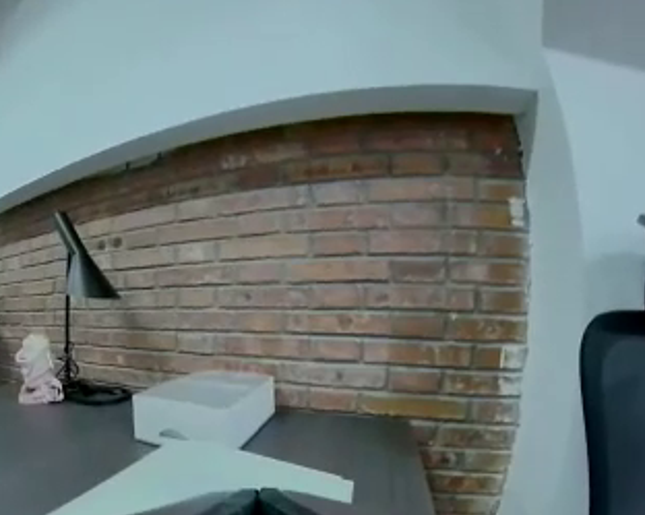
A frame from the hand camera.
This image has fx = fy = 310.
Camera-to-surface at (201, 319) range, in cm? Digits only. 76.1
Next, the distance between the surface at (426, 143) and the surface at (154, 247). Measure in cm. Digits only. 75.3
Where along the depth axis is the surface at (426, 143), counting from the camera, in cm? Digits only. 74.0
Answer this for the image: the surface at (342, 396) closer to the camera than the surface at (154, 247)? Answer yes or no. yes
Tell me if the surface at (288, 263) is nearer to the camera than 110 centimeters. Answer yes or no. yes
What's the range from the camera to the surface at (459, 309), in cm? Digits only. 67.6
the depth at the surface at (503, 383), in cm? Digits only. 63.6
